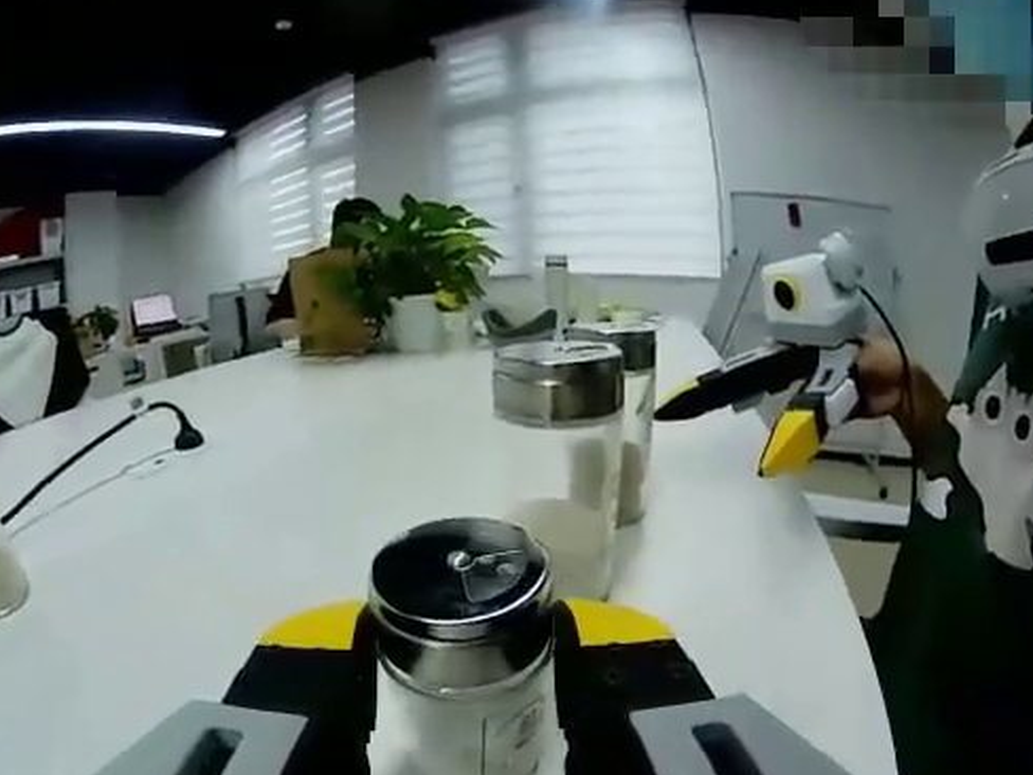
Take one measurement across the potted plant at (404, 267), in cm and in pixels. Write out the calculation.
Real size: about 31.7 cm
Opposite edges: (366, 316), (455, 205)
Size in pixels = sqrt((455 - 366)^2 + (316 - 205)^2) = 142 px
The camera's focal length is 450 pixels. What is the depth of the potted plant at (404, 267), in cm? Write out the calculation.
Distance from the camera = focal length * real size / size in pixels = 450 * 31.7 / 142 = 100.5 cm
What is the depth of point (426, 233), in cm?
90.7
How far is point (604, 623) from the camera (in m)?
0.089
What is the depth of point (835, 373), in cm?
21.8
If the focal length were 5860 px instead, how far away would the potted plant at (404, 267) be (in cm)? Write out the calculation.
Distance from the camera = focal length * real size / size in pixels = 5860 * 31.7 / 142 = 1308.2 cm
